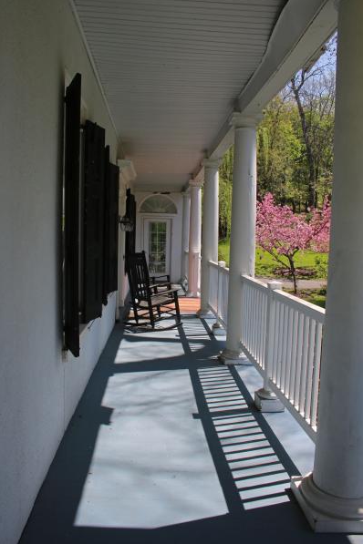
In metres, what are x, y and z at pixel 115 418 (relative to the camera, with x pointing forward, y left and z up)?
(3.21, 0.46, -1.01)

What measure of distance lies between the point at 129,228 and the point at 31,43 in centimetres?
502

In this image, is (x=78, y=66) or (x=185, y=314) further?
(x=185, y=314)

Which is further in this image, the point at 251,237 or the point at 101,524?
the point at 251,237

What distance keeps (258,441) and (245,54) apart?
2701 mm

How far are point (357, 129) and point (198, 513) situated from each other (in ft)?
5.99

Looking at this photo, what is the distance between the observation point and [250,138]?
451cm

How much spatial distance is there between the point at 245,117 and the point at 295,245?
31.9ft

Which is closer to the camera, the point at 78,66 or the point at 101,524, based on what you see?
the point at 101,524

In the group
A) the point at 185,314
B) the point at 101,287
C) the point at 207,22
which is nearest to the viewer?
the point at 207,22

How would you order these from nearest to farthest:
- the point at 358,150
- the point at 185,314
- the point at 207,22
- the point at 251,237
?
the point at 358,150 < the point at 207,22 < the point at 251,237 < the point at 185,314

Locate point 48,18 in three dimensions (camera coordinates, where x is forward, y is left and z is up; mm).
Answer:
(2262, 645, 1232)

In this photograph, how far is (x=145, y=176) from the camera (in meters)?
10.7

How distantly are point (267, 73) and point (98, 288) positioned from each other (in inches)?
81.4

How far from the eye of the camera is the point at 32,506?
212 centimetres

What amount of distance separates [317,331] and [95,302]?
5.66 feet

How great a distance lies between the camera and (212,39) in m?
3.15

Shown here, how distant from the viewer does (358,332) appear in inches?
77.4

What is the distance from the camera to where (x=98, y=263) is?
368cm

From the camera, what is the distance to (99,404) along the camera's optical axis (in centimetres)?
348

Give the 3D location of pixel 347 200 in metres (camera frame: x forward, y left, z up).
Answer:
(1.96, -0.70, 0.30)

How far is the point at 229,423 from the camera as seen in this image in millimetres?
3220

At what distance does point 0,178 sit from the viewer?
5.09ft
